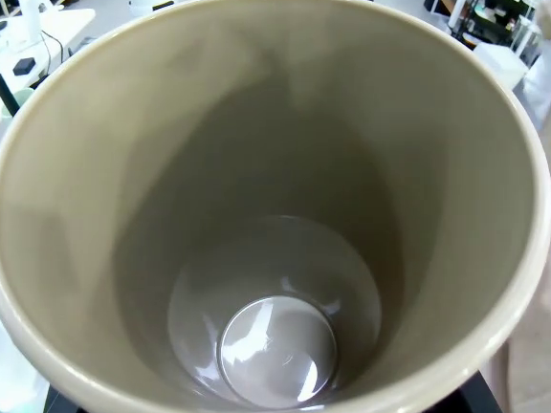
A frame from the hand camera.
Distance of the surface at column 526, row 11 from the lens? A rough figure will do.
Close to 2.0 metres.
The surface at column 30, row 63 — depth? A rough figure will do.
0.7 metres.
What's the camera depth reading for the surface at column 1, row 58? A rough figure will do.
Depth: 0.8 metres.
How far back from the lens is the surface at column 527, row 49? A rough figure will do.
2.2 metres.
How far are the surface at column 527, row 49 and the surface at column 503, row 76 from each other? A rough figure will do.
Around 0.8 metres.
